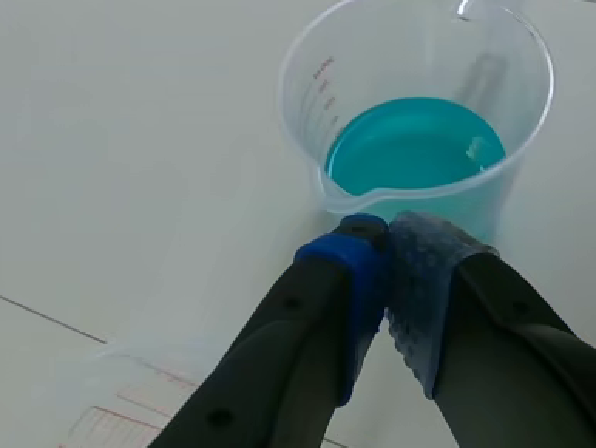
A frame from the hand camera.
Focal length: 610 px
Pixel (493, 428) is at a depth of 0.091 m.
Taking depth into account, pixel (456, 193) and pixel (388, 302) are 0.076 m apart.
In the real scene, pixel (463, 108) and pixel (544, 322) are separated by 0.198 m, point to point.
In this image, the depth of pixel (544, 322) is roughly 0.087 m.
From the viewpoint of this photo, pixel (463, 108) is 0.269 m away.
